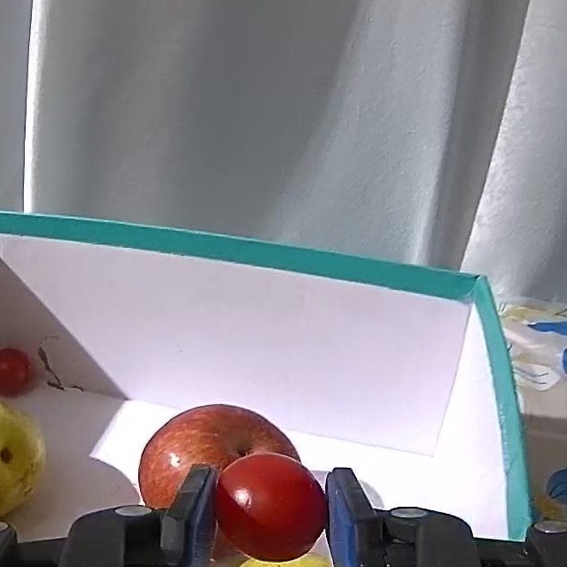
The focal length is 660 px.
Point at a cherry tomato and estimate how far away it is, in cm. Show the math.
Pixel: (270, 507)
Edges: (271, 453), (271, 562)
Size in the image = 562 - 453 = 109 px
Real size ≈ 2.1 cm
Depth = focal length · real size / size in the image = 660 · 2.1 / 109 = 12.7 cm
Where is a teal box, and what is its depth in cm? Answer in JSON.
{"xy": [510, 428], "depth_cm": 20.3}
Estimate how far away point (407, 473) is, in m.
0.337
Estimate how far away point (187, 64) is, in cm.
43.4
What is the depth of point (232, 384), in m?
0.355
